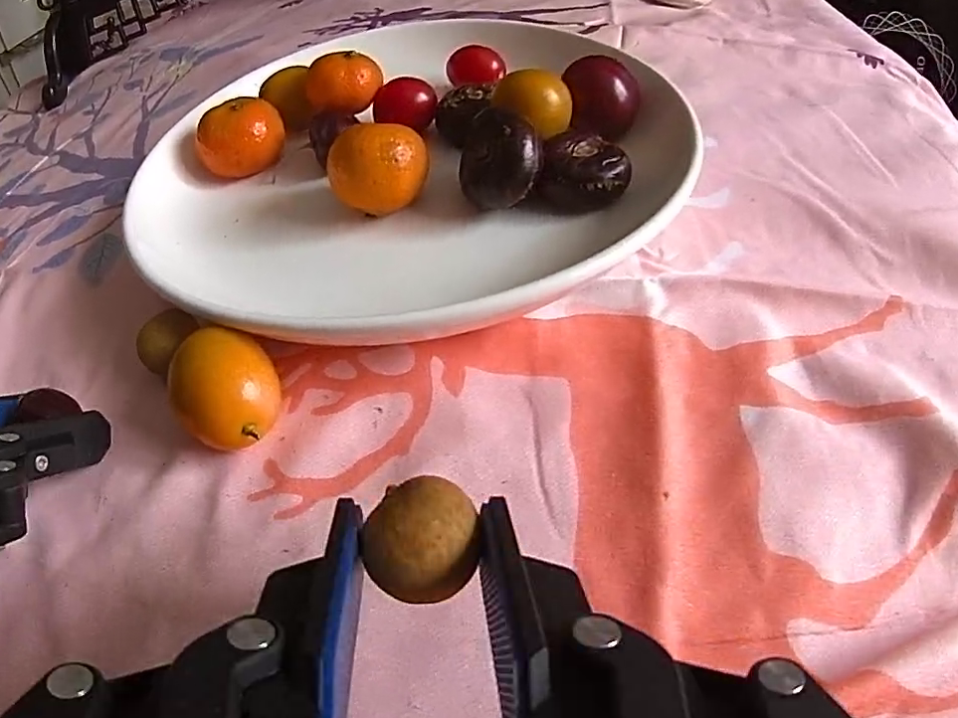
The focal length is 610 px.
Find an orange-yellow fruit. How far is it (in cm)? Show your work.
Location: (375, 160)
Edges: (326, 169), (428, 169)
Size in the image = 428 − 326 = 102 px
Real size ≈ 4.0 cm
Distance = focal length × real size / size in the image = 610 × 4.0 / 102 = 23.9 cm
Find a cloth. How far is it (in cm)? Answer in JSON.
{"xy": [845, 429], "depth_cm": 15.6}
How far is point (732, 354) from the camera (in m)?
0.183
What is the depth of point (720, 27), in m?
0.350
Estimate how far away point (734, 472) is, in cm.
15.6
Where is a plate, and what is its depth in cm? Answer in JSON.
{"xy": [265, 254], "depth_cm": 24.4}
